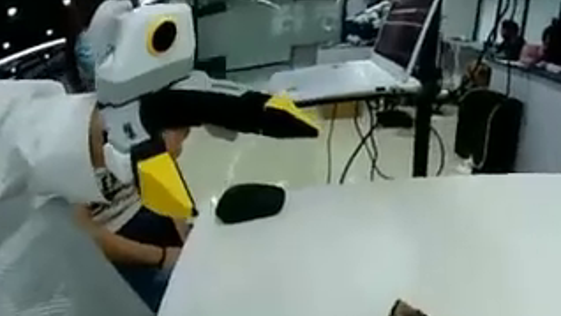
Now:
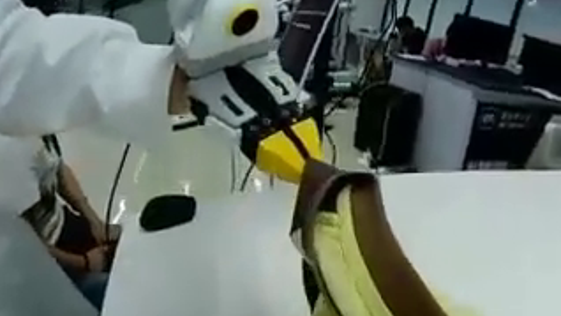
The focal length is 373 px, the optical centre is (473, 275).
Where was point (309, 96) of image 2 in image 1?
[418, 82]
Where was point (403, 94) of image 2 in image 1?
[504, 101]
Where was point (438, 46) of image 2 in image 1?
[536, 53]
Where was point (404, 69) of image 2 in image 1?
[506, 75]
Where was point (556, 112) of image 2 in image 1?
out of view
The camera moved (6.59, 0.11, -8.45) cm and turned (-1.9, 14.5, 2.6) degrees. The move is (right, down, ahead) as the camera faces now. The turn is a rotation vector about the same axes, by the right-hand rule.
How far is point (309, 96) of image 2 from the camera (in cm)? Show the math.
Match in image 1: (418, 82)
Lens distortion: too large to triangulate
Depth: about 61.0 cm
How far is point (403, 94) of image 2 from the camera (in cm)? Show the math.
Match in image 1: (504, 101)
Lens distortion: too large to triangulate
Depth: about 231.8 cm
